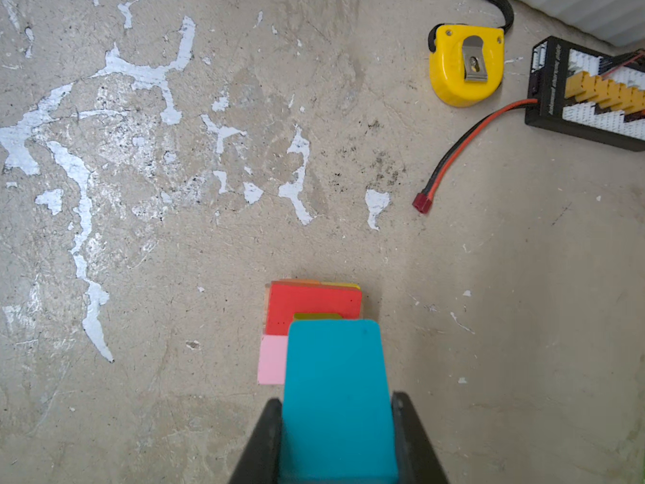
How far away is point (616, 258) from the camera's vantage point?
314 millimetres

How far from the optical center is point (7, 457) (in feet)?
0.716

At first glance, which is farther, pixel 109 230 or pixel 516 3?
pixel 516 3

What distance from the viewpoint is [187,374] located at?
23.7cm

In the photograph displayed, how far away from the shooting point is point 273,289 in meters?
0.204

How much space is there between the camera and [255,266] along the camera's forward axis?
24.3 centimetres

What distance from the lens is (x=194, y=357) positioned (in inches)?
9.36

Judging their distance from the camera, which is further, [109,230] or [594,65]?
[594,65]

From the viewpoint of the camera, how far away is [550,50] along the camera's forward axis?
268 mm

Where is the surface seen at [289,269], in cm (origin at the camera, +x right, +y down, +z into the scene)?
(-2.5, 1.9, 24.9)

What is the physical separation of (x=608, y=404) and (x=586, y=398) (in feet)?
0.097

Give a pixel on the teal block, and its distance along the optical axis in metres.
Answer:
(333, 371), 0.093 metres

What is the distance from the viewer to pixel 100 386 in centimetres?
22.7

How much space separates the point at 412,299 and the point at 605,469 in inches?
10.81

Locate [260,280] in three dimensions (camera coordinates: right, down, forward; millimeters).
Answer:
(-46, 27, 245)

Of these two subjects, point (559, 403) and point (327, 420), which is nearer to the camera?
point (327, 420)

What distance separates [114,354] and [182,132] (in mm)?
152

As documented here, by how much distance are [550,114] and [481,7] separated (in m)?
0.105
